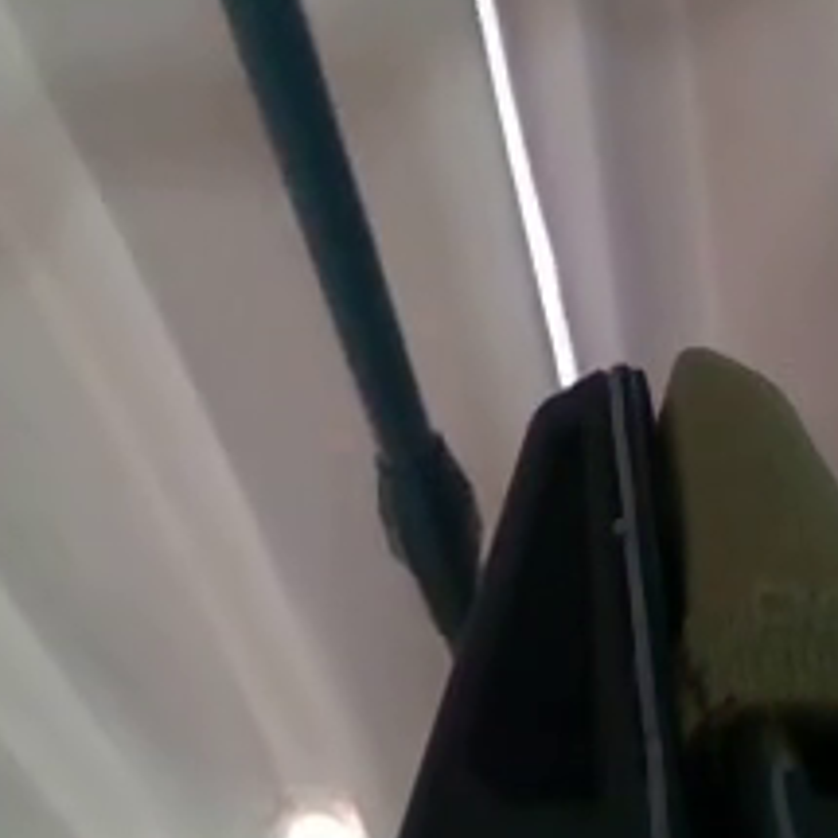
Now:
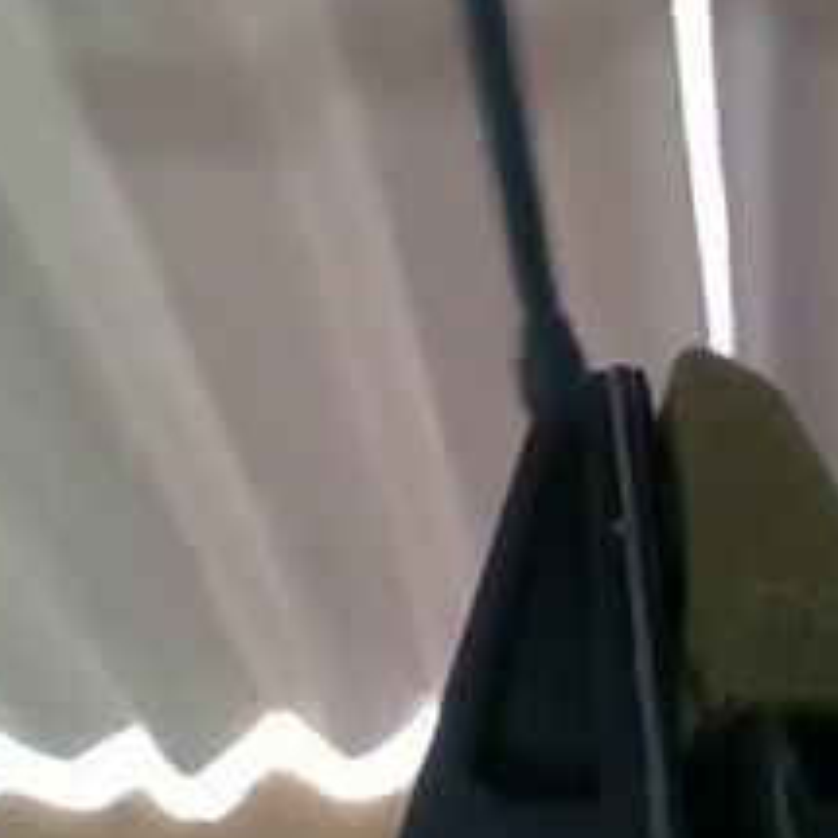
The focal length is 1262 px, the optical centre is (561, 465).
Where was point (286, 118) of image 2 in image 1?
[13, 218]
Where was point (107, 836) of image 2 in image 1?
out of view
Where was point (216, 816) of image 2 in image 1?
out of view
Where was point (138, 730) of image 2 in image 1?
out of view
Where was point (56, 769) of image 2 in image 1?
out of view
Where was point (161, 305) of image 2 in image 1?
out of view
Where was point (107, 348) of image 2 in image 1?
out of view
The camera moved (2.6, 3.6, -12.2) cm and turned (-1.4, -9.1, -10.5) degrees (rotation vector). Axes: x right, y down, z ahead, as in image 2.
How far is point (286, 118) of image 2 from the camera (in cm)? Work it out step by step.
Match in image 1: (13, 218)
Lens distortion: small
Corrected for the turn = (13, 218) rotated by (1.4, 9.1, 10.5) degrees = (287, 125)
Shift in y = 125 - 118 = 7 px, too small to triangulate
Depth by eye: about 73.2 cm
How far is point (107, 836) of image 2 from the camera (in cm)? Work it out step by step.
Match in image 1: out of view, so can't triangulate
Depth by eye: about 131.5 cm
